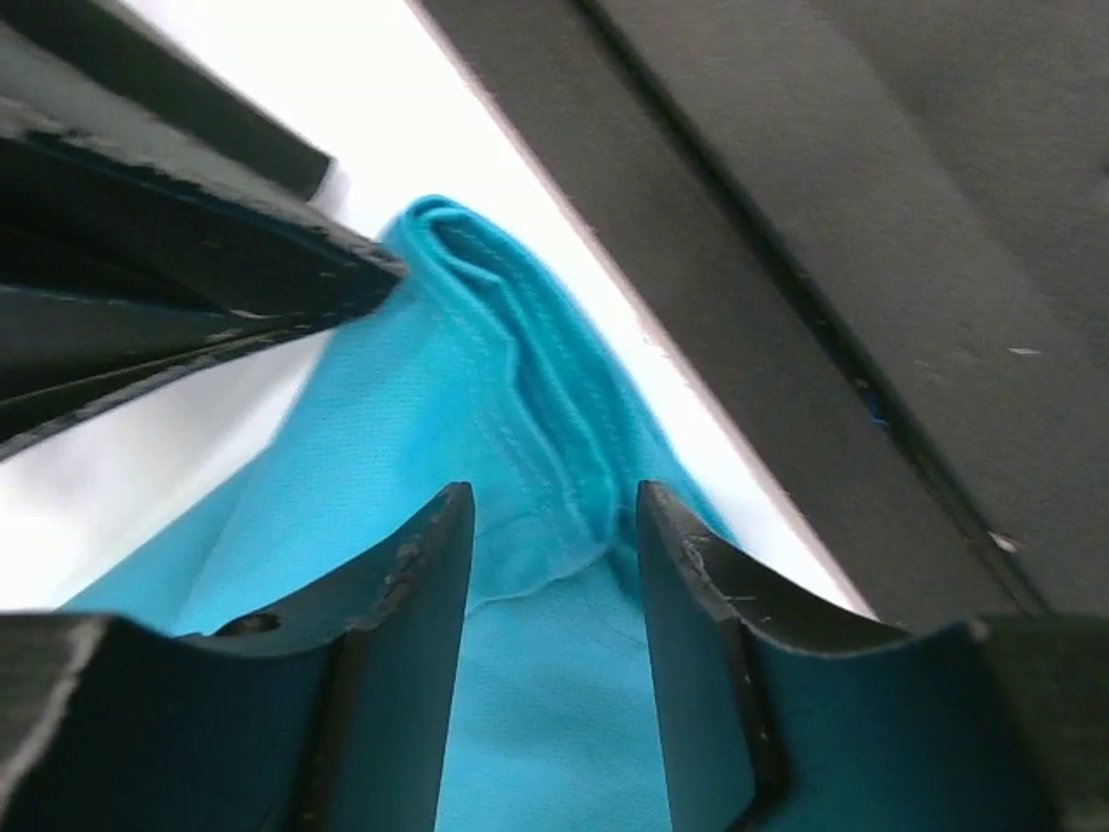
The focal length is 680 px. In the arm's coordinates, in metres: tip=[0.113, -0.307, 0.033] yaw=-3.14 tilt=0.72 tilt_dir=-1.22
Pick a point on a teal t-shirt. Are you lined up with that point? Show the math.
Teal t-shirt: at (520, 399)
Where the gripper would land, going straight down: (573, 475)
Gap right in the picture: about -0.013 m
Gap up in the picture: about 0.019 m
Picture right, in the arm's axes = (cos(yaw), sin(yaw)) = (cos(-3.14), sin(-3.14)) = (-1.000, -0.002)
Picture up, in the arm's axes = (-sin(yaw), cos(yaw)) = (0.002, -1.000)
Move = gap right * picture right + gap up * picture up = -0.013 * (-1.000, -0.002) + 0.019 * (0.002, -1.000) = (0.013, -0.019) m
Target = tip + move = (0.113, -0.307) + (0.013, -0.019) = (0.126, -0.326) m
Length of the move = sqrt(0.013^2 + (-0.019)^2) = 0.023 m
Lined up (within 0.02 m)? 0.023 >= 0.02, so no
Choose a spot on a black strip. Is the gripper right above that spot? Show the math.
Black strip: at (832, 260)
Where the gripper would land, going straight down: (573, 475)
Gap right in the picture: about 0.056 m
Gap up in the picture: about 0.051 m
Picture right, in the arm's axes = (cos(yaw), sin(yaw)) = (cos(-3.14), sin(-3.14)) = (-1.000, -0.002)
Picture up, in the arm's axes = (-sin(yaw), cos(yaw)) = (0.002, -1.000)
Move = gap right * picture right + gap up * picture up = 0.056 * (-1.000, -0.002) + 0.051 * (0.002, -1.000) = (-0.056, -0.051) m
Target = tip + move = (0.113, -0.307) + (-0.056, -0.051) = (0.057, -0.358) m
Length of the move = sqrt((-0.056)^2 + (-0.051)^2) = 0.076 m
Lined up (within 0.02 m)? 0.076 >= 0.02, so no
